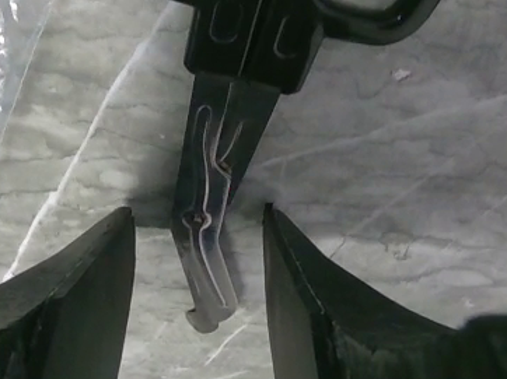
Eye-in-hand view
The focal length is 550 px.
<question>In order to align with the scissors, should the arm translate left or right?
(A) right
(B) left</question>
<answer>A</answer>
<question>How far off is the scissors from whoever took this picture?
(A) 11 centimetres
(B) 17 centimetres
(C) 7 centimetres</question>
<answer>A</answer>
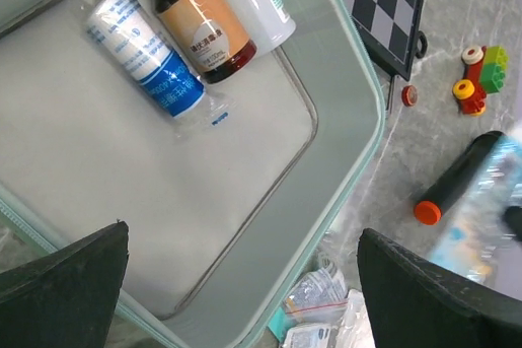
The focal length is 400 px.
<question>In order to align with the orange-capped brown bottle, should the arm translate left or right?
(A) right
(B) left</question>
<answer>B</answer>
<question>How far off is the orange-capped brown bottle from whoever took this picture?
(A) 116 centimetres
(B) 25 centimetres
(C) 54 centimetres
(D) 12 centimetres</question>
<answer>B</answer>
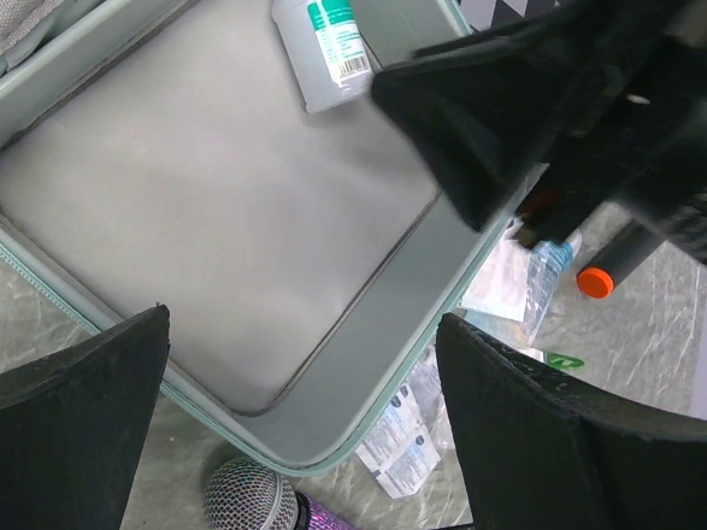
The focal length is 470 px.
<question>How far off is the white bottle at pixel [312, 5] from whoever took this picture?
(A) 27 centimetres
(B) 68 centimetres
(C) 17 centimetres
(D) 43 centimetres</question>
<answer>A</answer>
